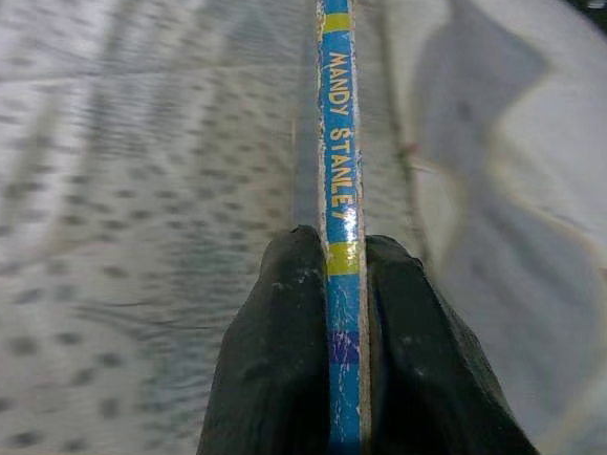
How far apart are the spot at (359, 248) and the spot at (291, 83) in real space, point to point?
~332 millimeters

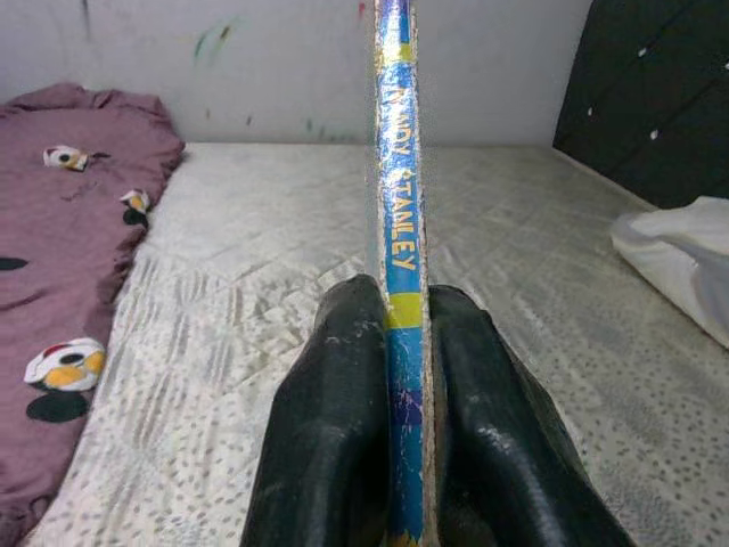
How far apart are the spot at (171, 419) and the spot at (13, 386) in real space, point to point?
~187 millimeters

